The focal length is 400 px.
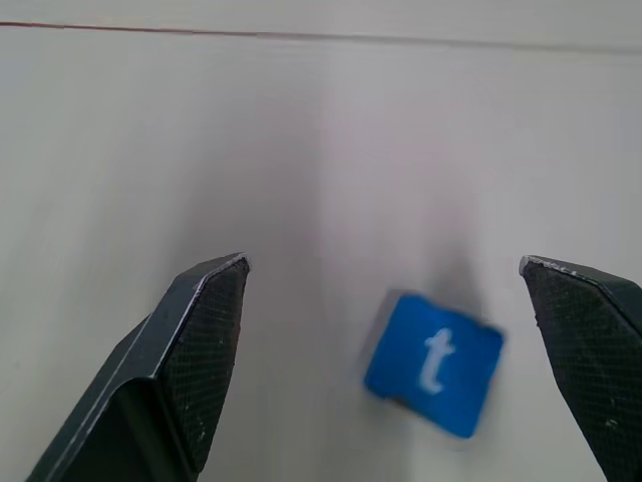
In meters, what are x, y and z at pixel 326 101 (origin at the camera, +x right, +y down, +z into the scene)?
(0.004, -0.053, 0.152)

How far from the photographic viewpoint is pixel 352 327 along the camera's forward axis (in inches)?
4.51

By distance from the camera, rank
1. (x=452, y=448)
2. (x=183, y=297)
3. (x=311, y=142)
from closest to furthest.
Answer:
1. (x=183, y=297)
2. (x=452, y=448)
3. (x=311, y=142)

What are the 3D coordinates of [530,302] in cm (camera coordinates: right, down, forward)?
(6.4, 1.9, 11.8)

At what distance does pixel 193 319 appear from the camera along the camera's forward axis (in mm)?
69

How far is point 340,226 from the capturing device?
130 mm

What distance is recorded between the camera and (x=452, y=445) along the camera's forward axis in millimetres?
103

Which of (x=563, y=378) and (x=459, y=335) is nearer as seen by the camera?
(x=563, y=378)

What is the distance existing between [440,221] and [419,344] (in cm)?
4.2

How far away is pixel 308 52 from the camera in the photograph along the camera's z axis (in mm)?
163

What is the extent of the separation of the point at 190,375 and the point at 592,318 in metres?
0.07

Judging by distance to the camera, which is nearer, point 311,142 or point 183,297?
point 183,297

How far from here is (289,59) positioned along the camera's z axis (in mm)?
161

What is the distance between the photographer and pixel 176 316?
0.07 meters

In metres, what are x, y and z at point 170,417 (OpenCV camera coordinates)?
(-0.023, 0.027, 0.061)

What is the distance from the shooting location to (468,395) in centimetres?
10.7

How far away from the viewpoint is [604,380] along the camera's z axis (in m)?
0.07

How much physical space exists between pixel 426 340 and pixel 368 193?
0.05m

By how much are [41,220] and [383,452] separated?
0.411ft

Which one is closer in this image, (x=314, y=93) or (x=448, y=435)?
(x=448, y=435)

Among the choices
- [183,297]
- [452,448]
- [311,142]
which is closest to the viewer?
[183,297]

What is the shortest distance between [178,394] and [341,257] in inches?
2.82

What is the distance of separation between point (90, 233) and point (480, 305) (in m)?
0.12
